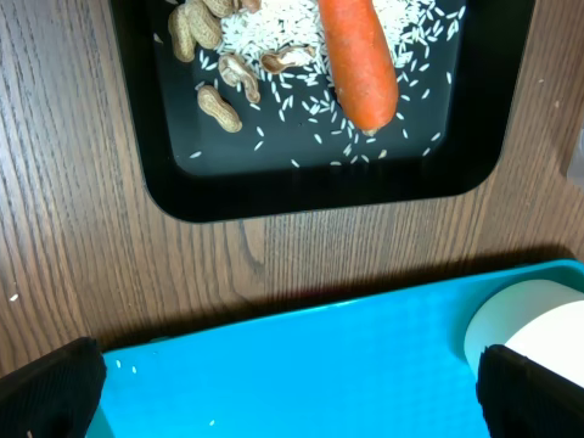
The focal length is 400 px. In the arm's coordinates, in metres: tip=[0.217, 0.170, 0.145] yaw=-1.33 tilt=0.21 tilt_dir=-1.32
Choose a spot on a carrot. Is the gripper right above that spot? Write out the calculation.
Carrot: at (359, 54)
Where the gripper would land: (236, 165)
Offset right in the picture ≈ 0.058 m
Offset up in the picture ≈ 0.062 m
Picture right, in the arm's axes = (cos(yaw), sin(yaw)) = (cos(-1.33), sin(-1.33)) = (0.238, -0.971)
Picture up, in the arm's axes = (-sin(yaw), cos(yaw)) = (0.971, 0.238)
Move = offset right · picture right + offset up · picture up = 0.058 · (0.238, -0.971) + 0.062 · (0.971, 0.238) = (0.074, -0.042) m
Goal = tip + move = (0.217, 0.170) + (0.074, -0.042) = (0.291, 0.128) m
Distance to move = √(0.074² + (-0.042)²) = 0.085 m
Lined up (within 0.02 m)? 0.085 ≥ 0.02, so no
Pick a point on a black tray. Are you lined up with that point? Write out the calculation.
Black tray: at (240, 183)
Where the gripper would land: (236, 165)
Offset right in the picture ≈ 0.002 m
Offset up in the picture ≈ -0.009 m
Picture right, in the arm's axes = (cos(yaw), sin(yaw)) = (cos(-1.33), sin(-1.33)) = (0.238, -0.971)
Picture up, in the arm's axes = (-sin(yaw), cos(yaw)) = (0.971, 0.238)
Move = offset right · picture right + offset up · picture up = 0.002 · (0.238, -0.971) + (-0.009) · (0.971, 0.238) = (-0.008, -0.004) m
Goal = tip + move = (0.217, 0.170) + (-0.008, -0.004) = (0.209, 0.166) m
Distance to move = √((-0.008)² + (-0.004)²) = 0.009 m
Lined up (within 0.02 m)? 0.009 < 0.02, so yes
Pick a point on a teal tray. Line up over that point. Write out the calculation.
Teal tray: at (348, 369)
Where the gripper would land: (236, 165)
Offset right in the picture ≈ 0.083 m
Offset up in the picture ≈ -0.178 m
Picture right, in the arm's axes = (cos(yaw), sin(yaw)) = (cos(-1.33), sin(-1.33)) = (0.238, -0.971)
Picture up, in the arm's axes = (-sin(yaw), cos(yaw)) = (0.971, 0.238)
Move = offset right · picture right + offset up · picture up = 0.083 · (0.238, -0.971) + (-0.178) · (0.971, 0.238) = (-0.153, -0.123) m
Goal = tip + move = (0.217, 0.170) + (-0.153, -0.123) = (0.064, 0.047) m
Distance to move = √((-0.153)² + (-0.123)²) = 0.196 m
Lined up to begin with (within 0.02 m)? 0.196 ≥ 0.02, so no
